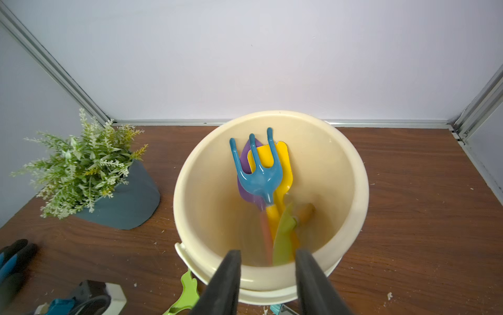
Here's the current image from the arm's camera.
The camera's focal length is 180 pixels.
gripper to the cream bucket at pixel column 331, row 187: go left or go right?
Right

How far does the hand need to go straight ahead to be even with the cream bucket (centimetres)?
13.5 cm

